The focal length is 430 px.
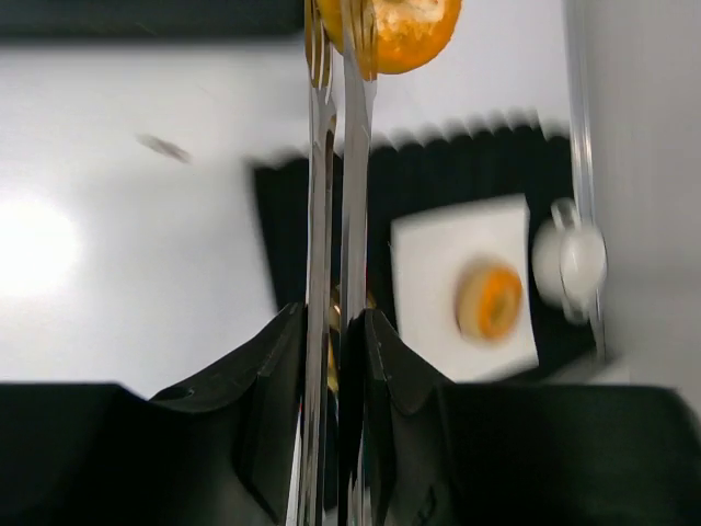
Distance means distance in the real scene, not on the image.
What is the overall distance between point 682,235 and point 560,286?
0.230m

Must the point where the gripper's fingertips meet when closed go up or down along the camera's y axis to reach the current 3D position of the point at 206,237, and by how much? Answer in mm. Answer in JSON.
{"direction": "up", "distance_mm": 42}

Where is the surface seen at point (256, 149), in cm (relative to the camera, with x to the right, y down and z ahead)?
(-8.2, -10.3, 37.6)

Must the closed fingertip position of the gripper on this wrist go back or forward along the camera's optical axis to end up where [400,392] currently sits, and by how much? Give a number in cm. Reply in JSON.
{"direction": "back", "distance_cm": 7.5}

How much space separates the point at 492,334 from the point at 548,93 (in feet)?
1.105

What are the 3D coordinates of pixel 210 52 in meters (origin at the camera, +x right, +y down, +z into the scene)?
(-0.115, -0.177, 0.351)

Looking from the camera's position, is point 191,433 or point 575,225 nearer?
point 191,433

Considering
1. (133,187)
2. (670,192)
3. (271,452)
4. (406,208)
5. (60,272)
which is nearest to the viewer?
(271,452)

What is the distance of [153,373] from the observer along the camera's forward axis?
34.6 centimetres

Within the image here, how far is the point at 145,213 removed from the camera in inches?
13.20

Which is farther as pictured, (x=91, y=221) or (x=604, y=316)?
(x=604, y=316)

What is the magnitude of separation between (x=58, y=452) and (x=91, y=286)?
0.336 meters

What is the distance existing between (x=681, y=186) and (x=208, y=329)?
0.645 metres

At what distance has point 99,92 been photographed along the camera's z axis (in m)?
0.314

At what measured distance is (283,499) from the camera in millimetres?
108

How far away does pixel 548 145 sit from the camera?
1.868 feet

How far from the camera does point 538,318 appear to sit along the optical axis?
0.576m

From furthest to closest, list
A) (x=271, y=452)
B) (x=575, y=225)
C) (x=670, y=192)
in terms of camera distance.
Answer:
1. (x=670, y=192)
2. (x=575, y=225)
3. (x=271, y=452)

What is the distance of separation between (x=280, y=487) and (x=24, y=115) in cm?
32.2

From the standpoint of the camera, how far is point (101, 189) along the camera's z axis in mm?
319

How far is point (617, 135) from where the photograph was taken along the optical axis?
64.3 centimetres

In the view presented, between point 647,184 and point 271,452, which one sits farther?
point 647,184

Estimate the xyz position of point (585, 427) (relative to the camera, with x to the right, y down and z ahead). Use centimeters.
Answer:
(1.7, 1.2, 3.1)

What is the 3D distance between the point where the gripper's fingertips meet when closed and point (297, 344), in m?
0.020

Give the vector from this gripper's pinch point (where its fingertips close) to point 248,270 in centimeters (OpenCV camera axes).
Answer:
(-8.4, -1.4, 23.1)

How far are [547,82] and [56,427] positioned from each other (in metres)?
0.661

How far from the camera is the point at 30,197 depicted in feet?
0.975
